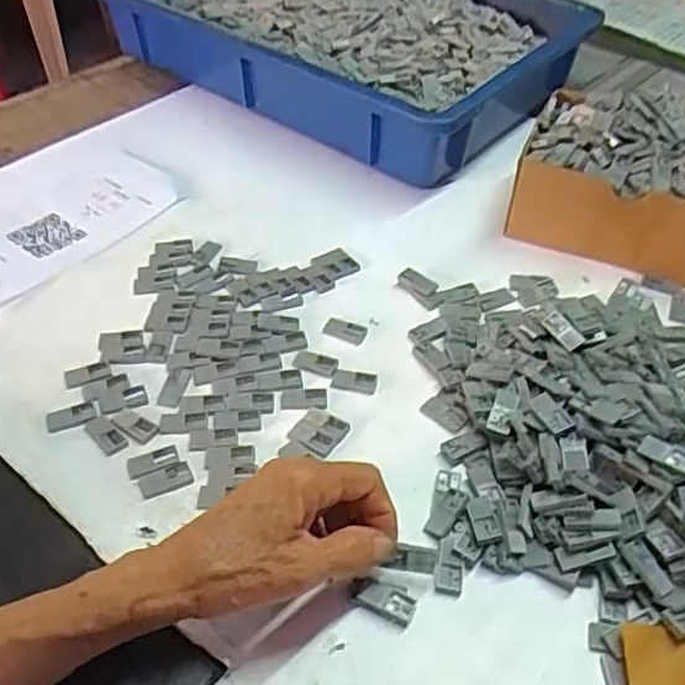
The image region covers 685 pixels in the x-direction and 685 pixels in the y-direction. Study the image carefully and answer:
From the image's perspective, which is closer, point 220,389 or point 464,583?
point 464,583

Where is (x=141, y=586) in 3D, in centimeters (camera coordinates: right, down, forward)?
(-8.2, 10.0, 28.6)

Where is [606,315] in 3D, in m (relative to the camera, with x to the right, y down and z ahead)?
(0.182, -0.019, 0.493)

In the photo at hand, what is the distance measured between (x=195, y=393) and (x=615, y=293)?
302mm

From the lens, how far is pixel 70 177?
0.623m

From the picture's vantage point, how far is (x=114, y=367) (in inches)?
17.82

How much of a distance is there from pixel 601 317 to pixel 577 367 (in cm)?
7.3

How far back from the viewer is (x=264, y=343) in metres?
0.469

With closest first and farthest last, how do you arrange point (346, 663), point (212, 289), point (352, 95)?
point (346, 663)
point (212, 289)
point (352, 95)

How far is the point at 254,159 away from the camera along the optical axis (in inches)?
24.78

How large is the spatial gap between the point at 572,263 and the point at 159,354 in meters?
0.305

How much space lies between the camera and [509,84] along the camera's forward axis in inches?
22.78

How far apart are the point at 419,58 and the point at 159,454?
0.437 m

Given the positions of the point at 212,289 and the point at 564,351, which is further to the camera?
the point at 212,289

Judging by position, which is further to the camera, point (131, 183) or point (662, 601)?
point (131, 183)

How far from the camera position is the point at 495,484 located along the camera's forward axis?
15.20 inches

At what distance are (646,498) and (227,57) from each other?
2.004ft

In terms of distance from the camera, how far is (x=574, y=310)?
47.4 cm

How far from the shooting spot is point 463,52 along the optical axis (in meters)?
0.664

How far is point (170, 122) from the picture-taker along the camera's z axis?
0.685 m

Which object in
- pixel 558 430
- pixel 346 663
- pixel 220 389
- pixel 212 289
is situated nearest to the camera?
pixel 346 663

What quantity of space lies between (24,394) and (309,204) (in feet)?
0.879

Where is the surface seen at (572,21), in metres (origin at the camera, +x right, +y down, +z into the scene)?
(0.214, -0.299, 0.678)
